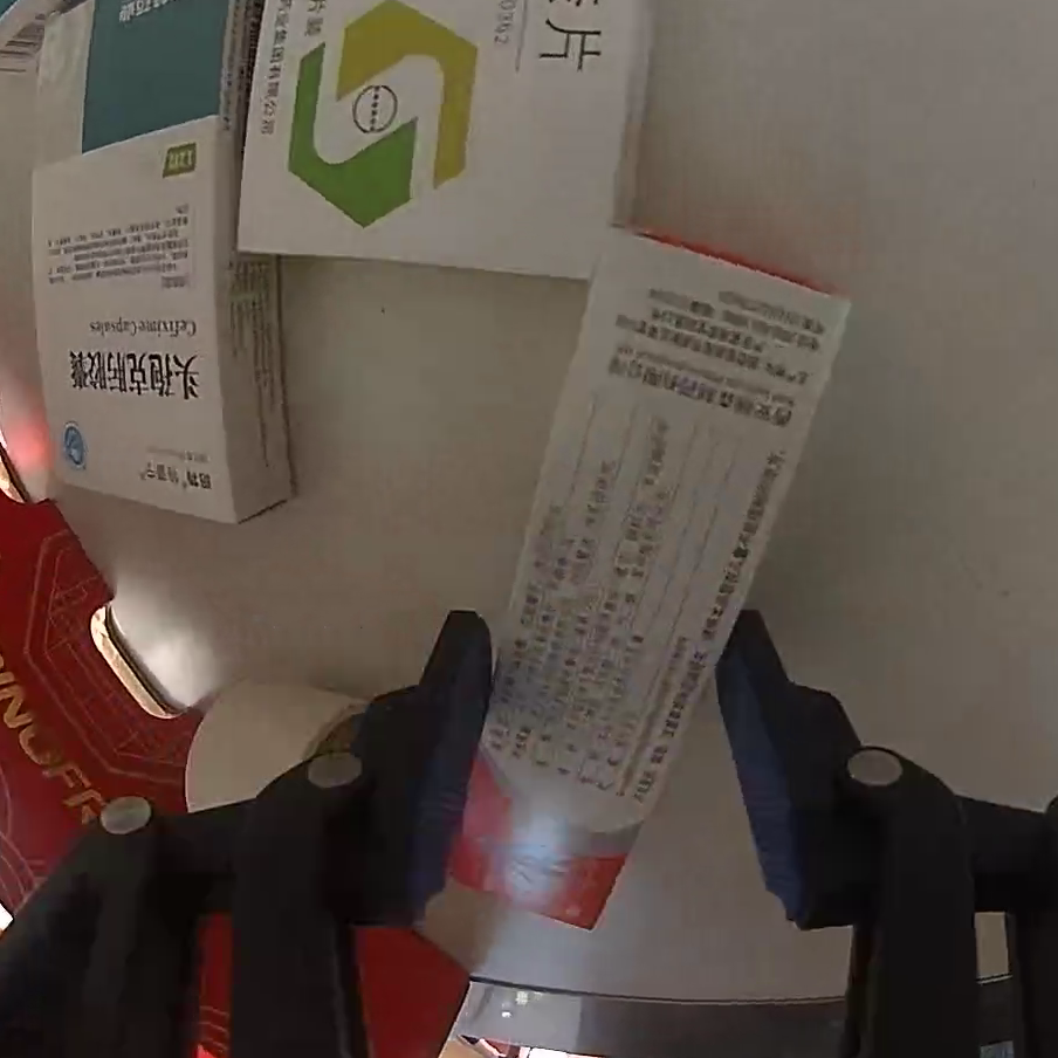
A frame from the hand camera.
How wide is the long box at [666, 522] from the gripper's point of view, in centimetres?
3.4 cm
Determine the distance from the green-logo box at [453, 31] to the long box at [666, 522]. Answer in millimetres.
86 mm
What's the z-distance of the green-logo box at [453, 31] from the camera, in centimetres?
10.3 cm
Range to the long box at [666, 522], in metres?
0.105 m
